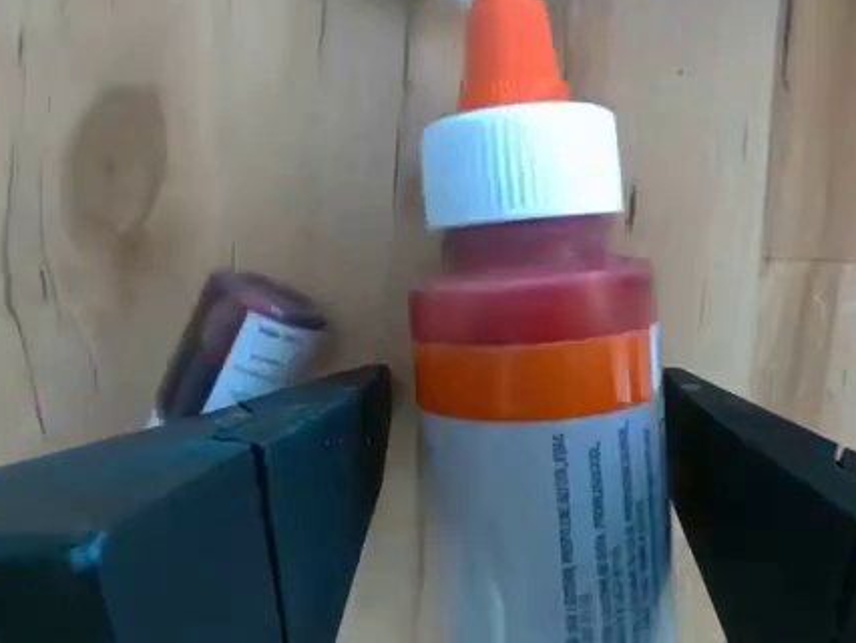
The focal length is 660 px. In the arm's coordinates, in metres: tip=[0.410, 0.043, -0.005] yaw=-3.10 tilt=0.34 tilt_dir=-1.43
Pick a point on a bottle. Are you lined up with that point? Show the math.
Bottle: pixel (533, 318)
Going straight down, the gripper lands at: (529, 395)
Offset right in the picture ≈ -0.001 m
Offset up in the picture ≈ 0.015 m
Picture right, in the arm's axes = (cos(yaw), sin(yaw)) = (cos(-3.10), sin(-3.10)) = (-0.999, -0.042)
Picture up, in the arm's axes = (-sin(yaw), cos(yaw)) = (0.042, -0.999)
Move = offset right × picture right + offset up × picture up = -0.001 × (-0.999, -0.042) + 0.015 × (0.042, -0.999) = (0.002, -0.015) m
New position = tip + move = (0.410, 0.043) + (0.002, -0.015) = (0.412, 0.028) m
Distance to move = √(0.002² + (-0.015)²) = 0.015 m
Lined up (within 0.02 m)? 0.015 < 0.02, so yes
